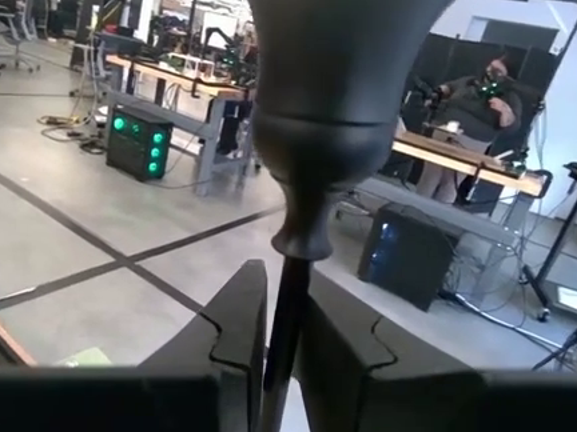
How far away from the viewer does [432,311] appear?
260.1cm

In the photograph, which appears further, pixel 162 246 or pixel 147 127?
pixel 147 127

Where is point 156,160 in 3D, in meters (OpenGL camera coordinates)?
(-1.055, 0.444, -3.370)

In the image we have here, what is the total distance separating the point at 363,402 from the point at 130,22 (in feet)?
14.872

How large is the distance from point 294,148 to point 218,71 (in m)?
3.648

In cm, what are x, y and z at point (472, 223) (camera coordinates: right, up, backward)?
(105.3, -4.0, -264.1)

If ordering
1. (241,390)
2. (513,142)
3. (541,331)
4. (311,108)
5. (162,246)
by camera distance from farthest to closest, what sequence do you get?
(513,142), (541,331), (162,246), (311,108), (241,390)

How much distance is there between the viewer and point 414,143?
2.749 meters

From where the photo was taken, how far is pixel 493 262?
110.37 inches

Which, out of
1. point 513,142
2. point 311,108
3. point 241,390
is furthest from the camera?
point 513,142

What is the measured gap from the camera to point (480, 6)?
3788 mm

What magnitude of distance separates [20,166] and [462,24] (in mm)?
3791

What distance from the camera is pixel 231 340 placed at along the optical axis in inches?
2.57

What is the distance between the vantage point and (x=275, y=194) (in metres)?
3.869

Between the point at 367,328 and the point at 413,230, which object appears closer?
the point at 367,328

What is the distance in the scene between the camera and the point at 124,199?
2924mm

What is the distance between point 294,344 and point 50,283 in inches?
82.71

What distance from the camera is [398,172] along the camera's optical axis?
303.6 cm

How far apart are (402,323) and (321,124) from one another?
8.026 feet

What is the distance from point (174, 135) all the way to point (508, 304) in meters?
2.804

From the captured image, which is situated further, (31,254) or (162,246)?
(162,246)

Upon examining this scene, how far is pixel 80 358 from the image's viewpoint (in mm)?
286

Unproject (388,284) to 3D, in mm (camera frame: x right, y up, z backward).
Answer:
(580, -406, -2662)
